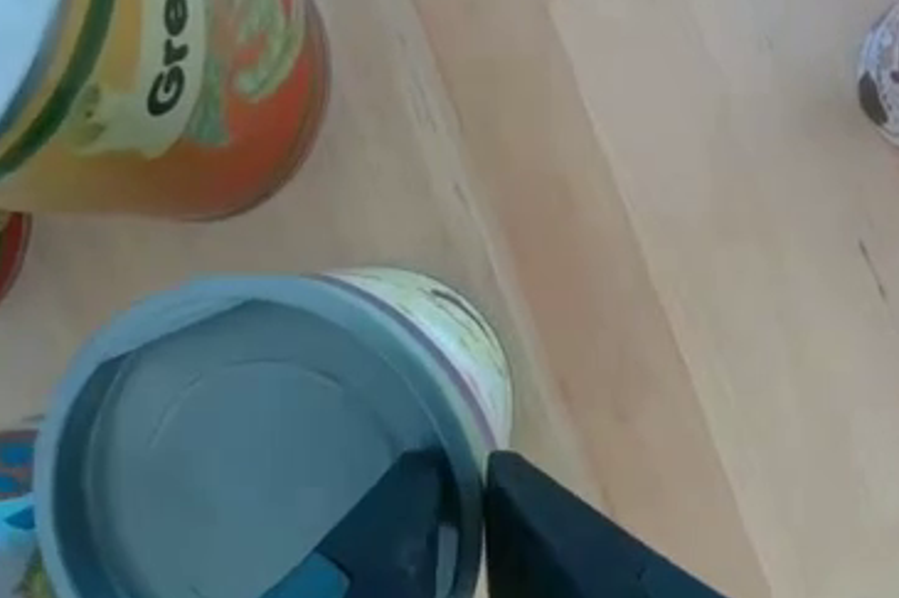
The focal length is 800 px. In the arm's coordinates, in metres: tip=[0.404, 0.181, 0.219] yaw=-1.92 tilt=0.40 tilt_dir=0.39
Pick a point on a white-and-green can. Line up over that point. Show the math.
White-and-green can: at (232, 476)
Going straight down, the gripper lands at: (560, 363)
Offset right in the image ~ -0.036 m
Offset up in the image ~ -0.003 m
Image right, in the arm's axes = (cos(yaw), sin(yaw)) = (cos(-1.92), sin(-1.92)) = (-0.342, -0.940)
Image up, in the arm's axes = (-sin(yaw), cos(yaw)) = (0.940, -0.342)
Move = offset right * image right + offset up * image up = -0.036 * (-0.342, -0.940) + (-0.003) * (0.940, -0.342) = (0.009, 0.035) m
Goal = tip + move = (0.404, 0.181) + (0.009, 0.035) = (0.413, 0.216) m
Distance to move = sqrt(0.009**2 + 0.035**2) = 0.036 m
Lined up already (within 0.02 m)? 0.036 >= 0.02, so no
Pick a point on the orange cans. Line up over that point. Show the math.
Orange cans: at (183, 94)
Going straight down, the gripper lands at: (560, 363)
Offset right in the image ~ -0.044 m
Offset up in the image ~ 0.057 m
Image right, in the arm's axes = (cos(yaw), sin(yaw)) = (cos(-1.92), sin(-1.92)) = (-0.342, -0.940)
Image up, in the arm's axes = (-sin(yaw), cos(yaw)) = (0.940, -0.342)
Move = offset right * image right + offset up * image up = -0.044 * (-0.342, -0.940) + 0.057 * (0.940, -0.342) = (0.069, 0.022) m
Goal = tip + move = (0.404, 0.181) + (0.069, 0.022) = (0.473, 0.203) m
Distance to move = sqrt(0.069**2 + 0.022**2) = 0.072 m
Lined up already (within 0.02 m)? 0.072 >= 0.02, so no
